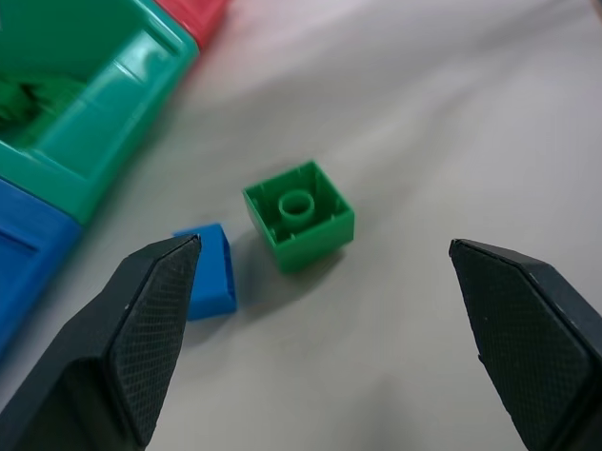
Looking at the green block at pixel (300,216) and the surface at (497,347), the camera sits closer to the surface at (497,347).
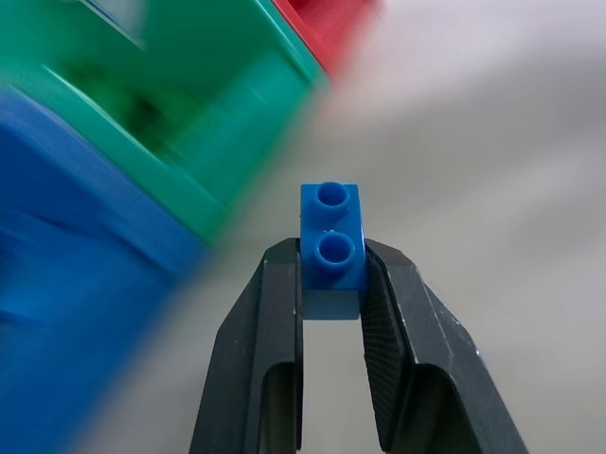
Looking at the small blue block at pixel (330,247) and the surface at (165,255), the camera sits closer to the small blue block at pixel (330,247).
